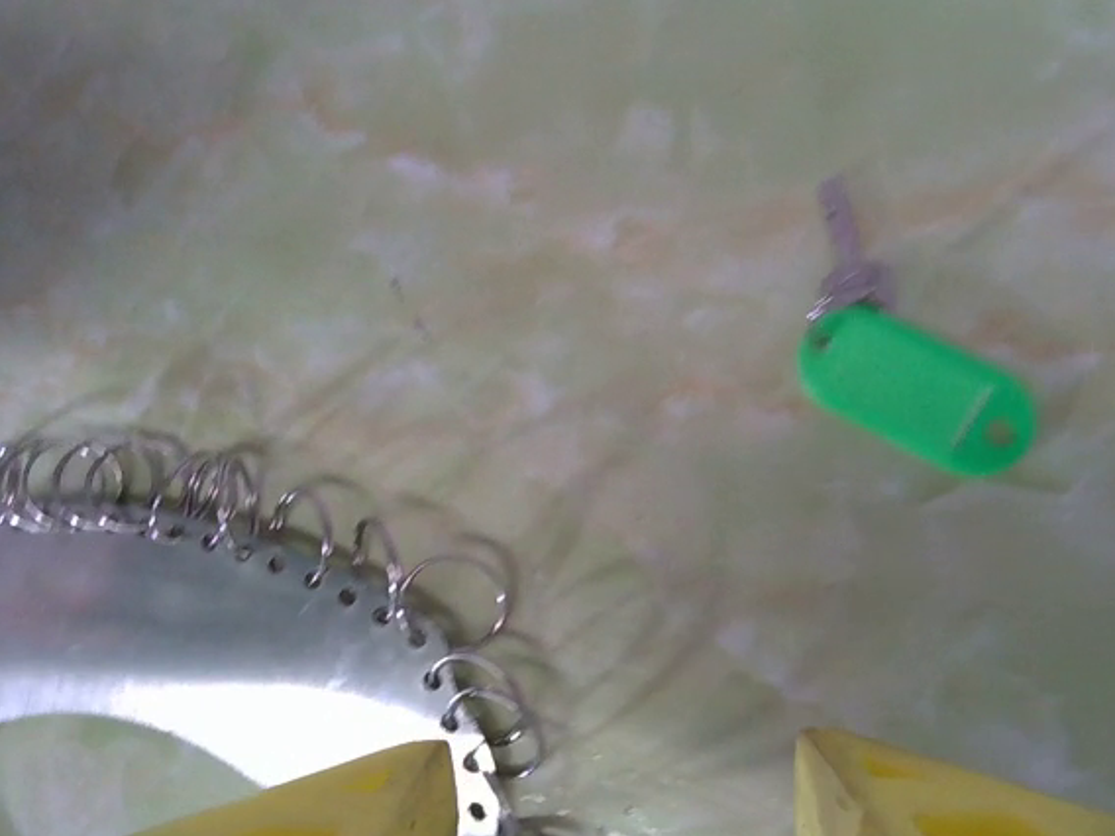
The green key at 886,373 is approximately 0.9 inches in width.
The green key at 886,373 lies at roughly 6.1 inches from the camera.
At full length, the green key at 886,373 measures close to 1.9 inches.
